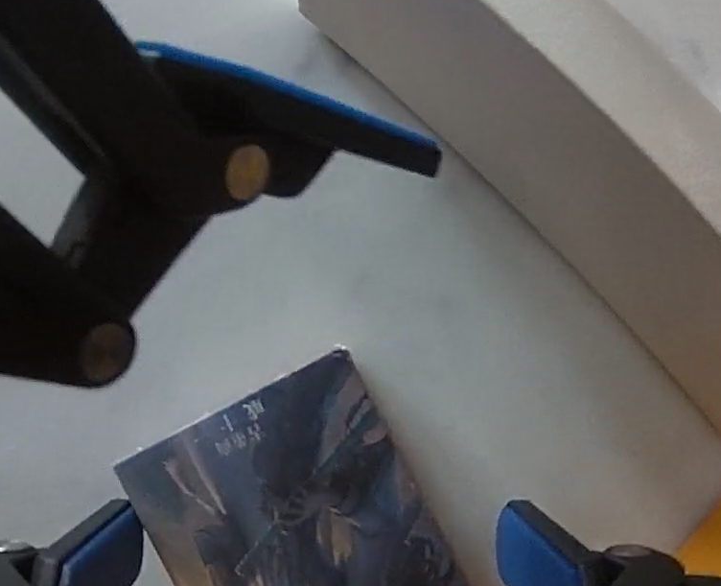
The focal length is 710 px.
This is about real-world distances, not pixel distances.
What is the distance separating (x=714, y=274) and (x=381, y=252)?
80 mm

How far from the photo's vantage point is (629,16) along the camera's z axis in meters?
0.182

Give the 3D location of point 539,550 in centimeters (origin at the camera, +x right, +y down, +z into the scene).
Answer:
(3.0, 4.3, 11.3)

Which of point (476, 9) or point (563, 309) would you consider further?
point (563, 309)

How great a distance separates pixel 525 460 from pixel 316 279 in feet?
0.222

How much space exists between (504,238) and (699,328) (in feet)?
0.176

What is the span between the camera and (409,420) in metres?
0.171

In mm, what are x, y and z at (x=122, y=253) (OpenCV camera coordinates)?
(-37, -6, 108)

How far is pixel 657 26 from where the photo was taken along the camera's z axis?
0.182 meters

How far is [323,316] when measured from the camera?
17.4 centimetres

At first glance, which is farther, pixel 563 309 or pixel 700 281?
pixel 563 309

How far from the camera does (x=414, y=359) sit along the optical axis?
17.3 cm

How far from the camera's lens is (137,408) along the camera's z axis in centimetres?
17.3

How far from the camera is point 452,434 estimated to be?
0.171 metres

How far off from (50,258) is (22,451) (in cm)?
10.0

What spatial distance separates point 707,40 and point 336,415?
14.9 centimetres

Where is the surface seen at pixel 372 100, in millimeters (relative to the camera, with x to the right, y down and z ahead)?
(3, -49, 180)

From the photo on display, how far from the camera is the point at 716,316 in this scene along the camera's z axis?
0.135 meters

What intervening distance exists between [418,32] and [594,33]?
0.039 meters

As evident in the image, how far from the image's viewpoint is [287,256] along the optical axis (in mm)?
176
